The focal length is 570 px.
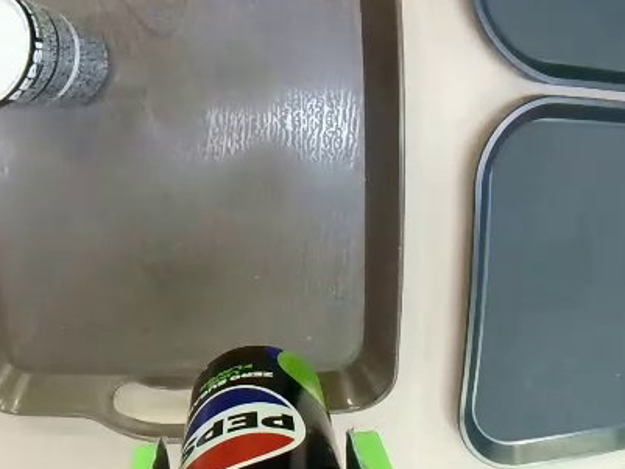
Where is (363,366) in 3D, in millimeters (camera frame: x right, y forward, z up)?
(34, 361, -86)

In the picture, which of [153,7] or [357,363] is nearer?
[153,7]

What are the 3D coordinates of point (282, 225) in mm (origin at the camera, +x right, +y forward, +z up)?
(-18, 340, 6)

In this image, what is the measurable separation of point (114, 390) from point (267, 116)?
0.204 metres

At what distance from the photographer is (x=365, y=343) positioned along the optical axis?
0.361 meters

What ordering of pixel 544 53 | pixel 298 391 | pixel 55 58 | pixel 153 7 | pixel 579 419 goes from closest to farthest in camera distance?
pixel 298 391 < pixel 55 58 < pixel 153 7 < pixel 544 53 < pixel 579 419

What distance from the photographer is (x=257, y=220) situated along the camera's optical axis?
13.31 inches

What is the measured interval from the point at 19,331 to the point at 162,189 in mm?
142

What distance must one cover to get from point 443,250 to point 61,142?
0.806 feet

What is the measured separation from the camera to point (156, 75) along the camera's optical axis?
12.33 inches

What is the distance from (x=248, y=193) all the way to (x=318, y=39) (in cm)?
10.0

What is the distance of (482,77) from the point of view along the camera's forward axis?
1.083 feet

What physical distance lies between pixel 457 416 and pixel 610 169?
0.668 ft

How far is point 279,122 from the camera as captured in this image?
0.326 m

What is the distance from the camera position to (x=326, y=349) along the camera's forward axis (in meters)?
0.361

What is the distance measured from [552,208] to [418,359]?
13.5 cm

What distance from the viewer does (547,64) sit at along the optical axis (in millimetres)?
329

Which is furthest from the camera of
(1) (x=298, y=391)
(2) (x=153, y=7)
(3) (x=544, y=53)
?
(3) (x=544, y=53)

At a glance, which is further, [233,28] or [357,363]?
[357,363]

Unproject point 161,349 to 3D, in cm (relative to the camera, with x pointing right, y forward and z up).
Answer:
(-9.8, 35.3, -7.5)

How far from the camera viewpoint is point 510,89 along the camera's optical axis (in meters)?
0.332

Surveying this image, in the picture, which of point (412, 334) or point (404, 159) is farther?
point (412, 334)

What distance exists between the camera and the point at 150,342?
35.1 cm
